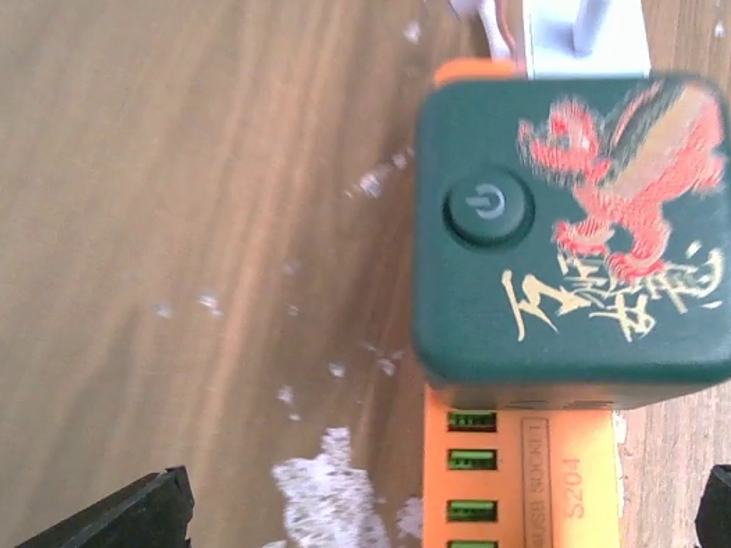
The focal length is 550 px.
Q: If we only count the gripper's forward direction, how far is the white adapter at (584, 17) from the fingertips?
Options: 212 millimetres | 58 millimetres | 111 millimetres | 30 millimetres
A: 58 millimetres
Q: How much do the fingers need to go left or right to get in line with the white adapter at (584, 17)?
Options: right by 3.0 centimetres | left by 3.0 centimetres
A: right by 3.0 centimetres
